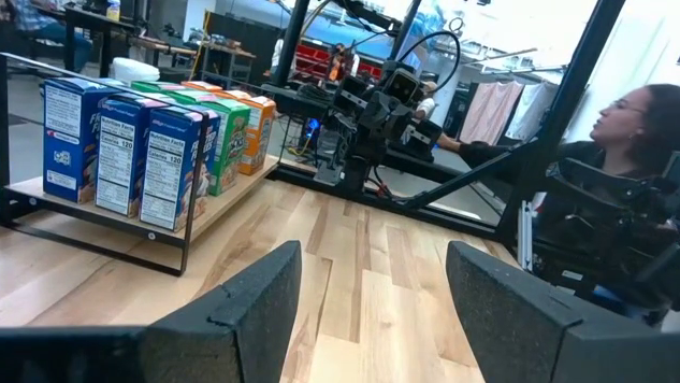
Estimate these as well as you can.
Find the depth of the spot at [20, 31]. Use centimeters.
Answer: 369.9 centimeters
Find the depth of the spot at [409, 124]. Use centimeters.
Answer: 57.4 centimeters
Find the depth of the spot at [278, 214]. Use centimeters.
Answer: 59.7 centimeters
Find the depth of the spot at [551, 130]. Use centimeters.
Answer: 69.4 centimeters
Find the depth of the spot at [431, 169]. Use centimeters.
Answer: 117.6 centimeters
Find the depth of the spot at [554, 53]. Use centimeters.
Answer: 370.5 centimeters
